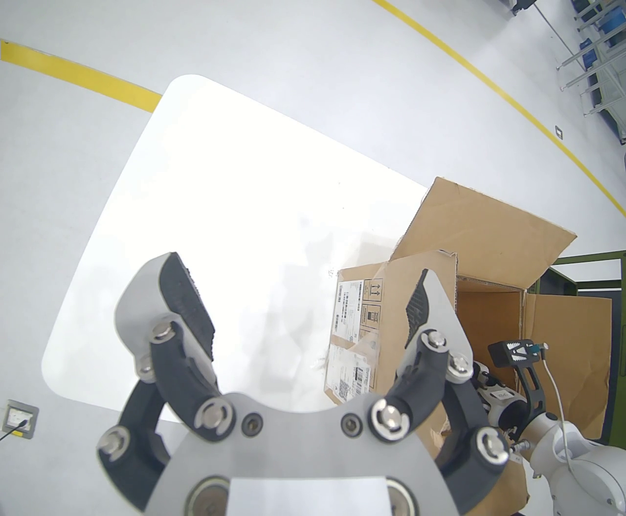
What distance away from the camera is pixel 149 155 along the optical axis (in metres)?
0.388

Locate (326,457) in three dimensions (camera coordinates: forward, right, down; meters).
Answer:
(0.054, 0.005, 0.048)

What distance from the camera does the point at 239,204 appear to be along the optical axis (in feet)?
1.401

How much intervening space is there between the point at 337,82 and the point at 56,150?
0.570 metres

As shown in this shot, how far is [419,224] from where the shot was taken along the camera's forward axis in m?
0.301

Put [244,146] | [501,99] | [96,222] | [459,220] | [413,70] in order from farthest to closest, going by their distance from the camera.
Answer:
[501,99] → [413,70] → [244,146] → [96,222] → [459,220]

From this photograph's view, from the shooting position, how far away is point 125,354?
0.346m

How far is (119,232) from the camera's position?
36.2 centimetres

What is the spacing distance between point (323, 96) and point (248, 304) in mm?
483

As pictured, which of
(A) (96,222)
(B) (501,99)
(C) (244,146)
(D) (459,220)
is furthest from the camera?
(B) (501,99)

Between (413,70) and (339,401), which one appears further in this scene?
(413,70)

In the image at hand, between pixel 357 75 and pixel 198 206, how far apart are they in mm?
505

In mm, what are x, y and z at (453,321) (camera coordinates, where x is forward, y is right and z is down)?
(95, 62, 25)

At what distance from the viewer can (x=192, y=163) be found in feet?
1.340

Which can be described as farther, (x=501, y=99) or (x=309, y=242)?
(x=501, y=99)

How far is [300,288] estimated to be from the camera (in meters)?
0.445

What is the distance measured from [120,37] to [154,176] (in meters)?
0.298

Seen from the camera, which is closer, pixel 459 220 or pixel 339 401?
pixel 459 220

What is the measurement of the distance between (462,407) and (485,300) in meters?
0.517

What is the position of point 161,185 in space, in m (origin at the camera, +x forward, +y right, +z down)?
(0.389, -0.245, -0.129)

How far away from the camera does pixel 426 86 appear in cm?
63.5

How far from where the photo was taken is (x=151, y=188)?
38.4 centimetres

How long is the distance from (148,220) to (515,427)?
0.652 meters
